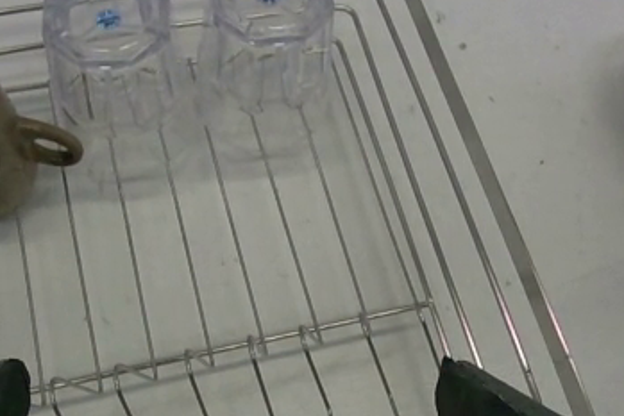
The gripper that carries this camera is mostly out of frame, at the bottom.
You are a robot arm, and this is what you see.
From the end effector fingertips to the rack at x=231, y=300 it is 0.270 meters.
